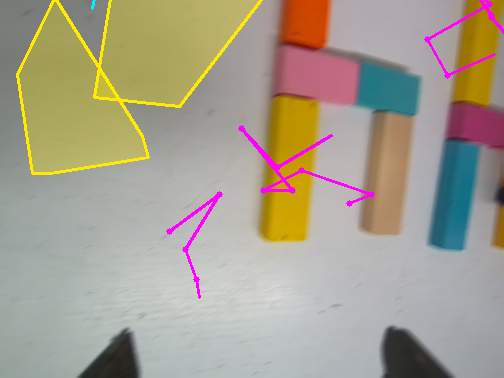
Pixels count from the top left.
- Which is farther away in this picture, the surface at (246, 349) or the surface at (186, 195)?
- the surface at (246, 349)
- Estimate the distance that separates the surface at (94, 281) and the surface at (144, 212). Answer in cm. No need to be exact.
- about 4 cm
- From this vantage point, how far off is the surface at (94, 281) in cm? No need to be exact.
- about 20 cm
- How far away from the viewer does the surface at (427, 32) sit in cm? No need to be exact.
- about 25 cm
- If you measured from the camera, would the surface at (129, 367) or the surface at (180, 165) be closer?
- the surface at (129, 367)
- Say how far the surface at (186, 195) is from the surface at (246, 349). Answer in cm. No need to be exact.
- about 11 cm
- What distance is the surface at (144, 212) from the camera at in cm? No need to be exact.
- about 20 cm
